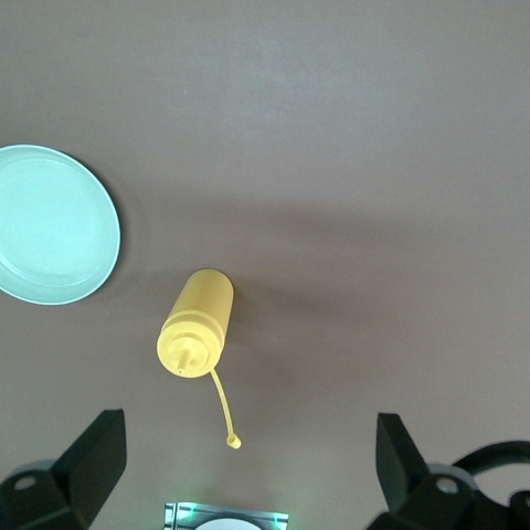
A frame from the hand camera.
does the yellow plastic squeeze bottle fall within 10 centimetres of gripper tips
(Y/N) Answer: N
